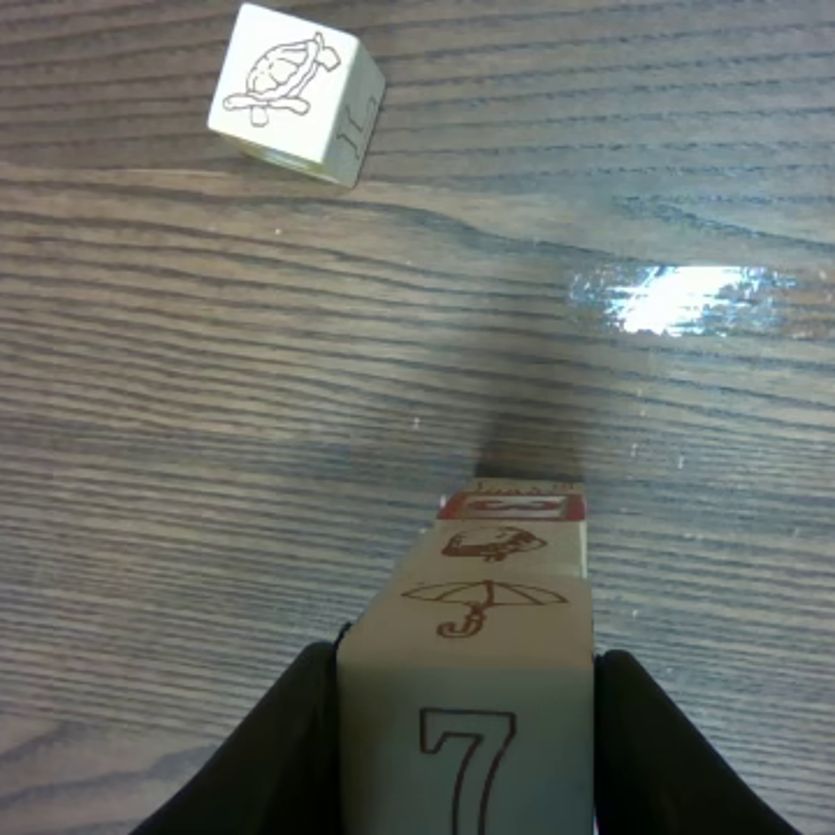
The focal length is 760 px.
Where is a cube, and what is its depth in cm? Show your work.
Pixel: (300, 91)
Edge pixels: (223, 71), (373, 118)
Size in pixels = √((373 - 223)² + (118 - 71)²) = 157 px
Physical size ≈ 3.7 cm
Distance = focal length · physical size / size in pixels = 760 · 3.7 / 157 = 17.9 cm
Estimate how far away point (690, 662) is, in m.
0.20
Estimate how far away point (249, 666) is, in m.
0.22
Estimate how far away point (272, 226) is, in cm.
20.8
